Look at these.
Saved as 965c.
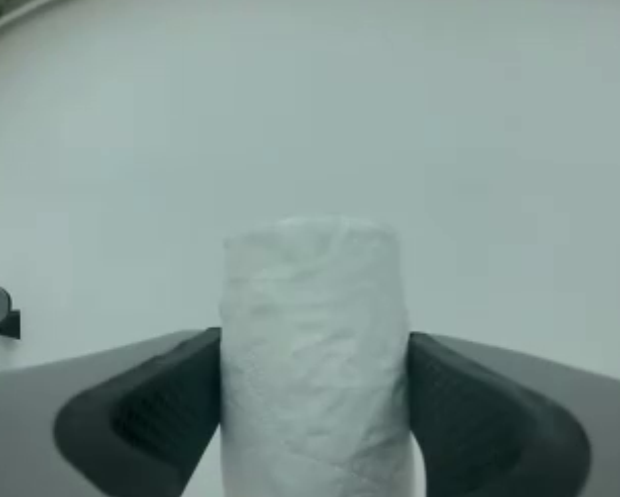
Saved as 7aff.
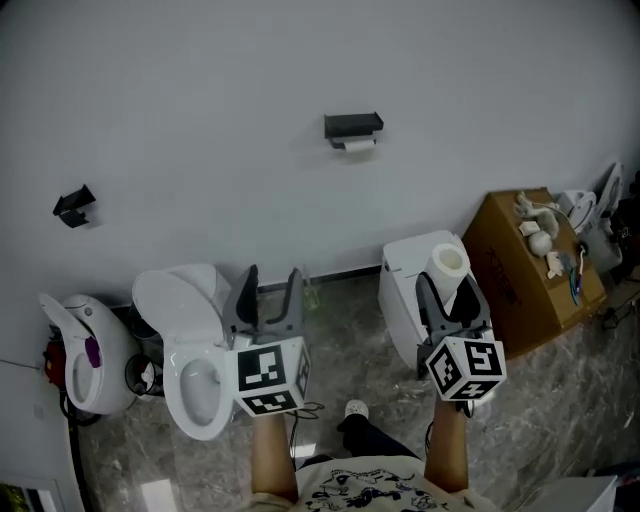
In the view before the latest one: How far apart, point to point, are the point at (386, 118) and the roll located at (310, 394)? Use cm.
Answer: 10.9
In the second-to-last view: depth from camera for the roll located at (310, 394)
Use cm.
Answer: 9.9
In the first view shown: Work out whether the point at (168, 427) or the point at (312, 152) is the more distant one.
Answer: point at (312, 152)
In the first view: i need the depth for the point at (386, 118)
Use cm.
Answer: 11.8
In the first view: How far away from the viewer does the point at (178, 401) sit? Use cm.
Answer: 8.8
